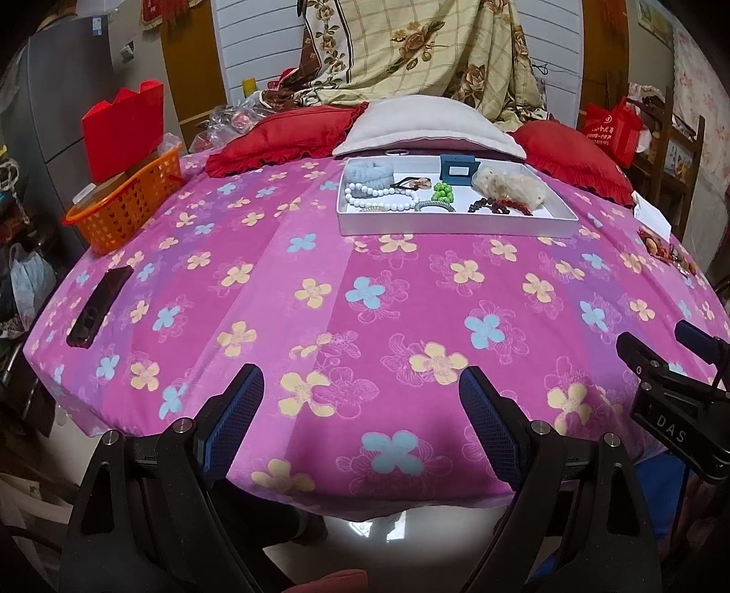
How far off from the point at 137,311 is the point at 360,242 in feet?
1.015

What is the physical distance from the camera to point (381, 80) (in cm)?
85.3

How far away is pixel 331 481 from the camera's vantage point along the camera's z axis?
16.0 centimetres

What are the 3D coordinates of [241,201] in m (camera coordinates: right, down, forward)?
(-0.216, -0.176, 0.454)

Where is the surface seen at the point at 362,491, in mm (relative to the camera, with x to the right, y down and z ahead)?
(1, 128, 155)

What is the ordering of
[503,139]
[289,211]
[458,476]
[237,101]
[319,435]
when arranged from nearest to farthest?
[458,476]
[319,435]
[289,211]
[503,139]
[237,101]

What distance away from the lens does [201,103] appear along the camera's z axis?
1011 mm

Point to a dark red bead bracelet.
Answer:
[500,206]

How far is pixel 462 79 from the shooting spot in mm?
787

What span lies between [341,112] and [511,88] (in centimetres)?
82.9

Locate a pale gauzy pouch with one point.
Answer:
(509, 184)

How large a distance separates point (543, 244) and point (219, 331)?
0.405 meters

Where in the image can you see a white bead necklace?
(381,195)

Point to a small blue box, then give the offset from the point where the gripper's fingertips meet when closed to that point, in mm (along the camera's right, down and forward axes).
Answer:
[459, 170], offset (169, -255, 296)

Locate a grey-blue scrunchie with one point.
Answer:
(370, 171)

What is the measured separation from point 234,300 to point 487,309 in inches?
10.21

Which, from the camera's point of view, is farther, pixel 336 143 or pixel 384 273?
pixel 336 143

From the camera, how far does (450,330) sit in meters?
0.238

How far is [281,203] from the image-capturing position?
43.1 cm

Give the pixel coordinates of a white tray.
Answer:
(456, 227)

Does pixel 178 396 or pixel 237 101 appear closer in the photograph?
pixel 178 396

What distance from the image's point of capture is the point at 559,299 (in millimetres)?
249

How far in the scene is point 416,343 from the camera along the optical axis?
232 millimetres
